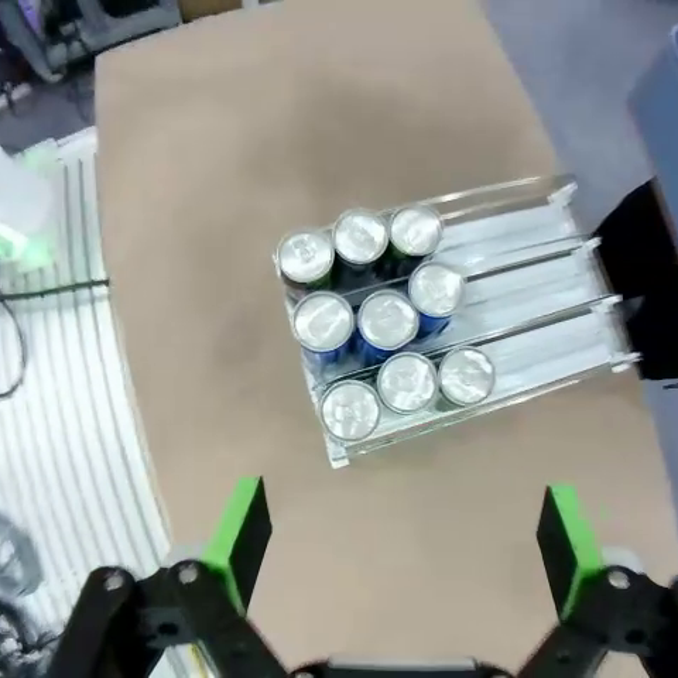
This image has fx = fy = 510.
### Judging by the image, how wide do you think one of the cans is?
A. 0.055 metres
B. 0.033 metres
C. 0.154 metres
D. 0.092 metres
A

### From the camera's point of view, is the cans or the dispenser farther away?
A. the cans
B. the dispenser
B

